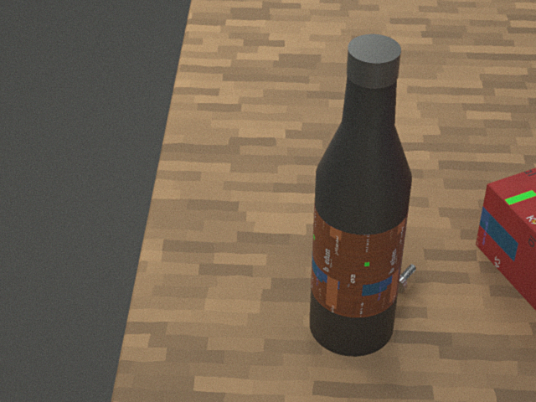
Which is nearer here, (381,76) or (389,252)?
(381,76)

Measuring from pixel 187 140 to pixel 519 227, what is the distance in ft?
1.001

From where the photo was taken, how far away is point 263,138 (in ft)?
2.919

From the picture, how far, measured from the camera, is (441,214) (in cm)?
81.6

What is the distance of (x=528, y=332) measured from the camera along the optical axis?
72.3cm

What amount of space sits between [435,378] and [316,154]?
0.252 m

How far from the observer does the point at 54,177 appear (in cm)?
216.7

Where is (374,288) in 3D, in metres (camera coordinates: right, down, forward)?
(0.069, 0.057, 0.664)

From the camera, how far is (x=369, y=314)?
0.679 metres

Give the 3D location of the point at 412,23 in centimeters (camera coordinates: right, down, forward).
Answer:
(14.6, -18.0, 103.3)

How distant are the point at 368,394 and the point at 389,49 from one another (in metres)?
0.239

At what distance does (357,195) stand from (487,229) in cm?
19.0

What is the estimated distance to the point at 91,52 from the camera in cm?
252.7

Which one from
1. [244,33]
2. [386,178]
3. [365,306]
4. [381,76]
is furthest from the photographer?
[244,33]

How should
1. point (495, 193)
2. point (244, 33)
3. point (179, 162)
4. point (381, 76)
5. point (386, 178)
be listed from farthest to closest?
1. point (244, 33)
2. point (179, 162)
3. point (495, 193)
4. point (386, 178)
5. point (381, 76)

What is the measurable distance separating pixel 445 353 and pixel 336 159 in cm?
18.1

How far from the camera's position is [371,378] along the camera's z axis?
69.2 cm

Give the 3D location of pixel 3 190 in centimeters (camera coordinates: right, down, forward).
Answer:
(-55.1, -2.2, 213.4)

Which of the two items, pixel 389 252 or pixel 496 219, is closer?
pixel 389 252

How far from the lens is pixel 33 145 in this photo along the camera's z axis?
2.249 meters

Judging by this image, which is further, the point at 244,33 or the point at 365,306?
the point at 244,33

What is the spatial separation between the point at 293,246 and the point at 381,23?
33.7 cm

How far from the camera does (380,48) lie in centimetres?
57.6
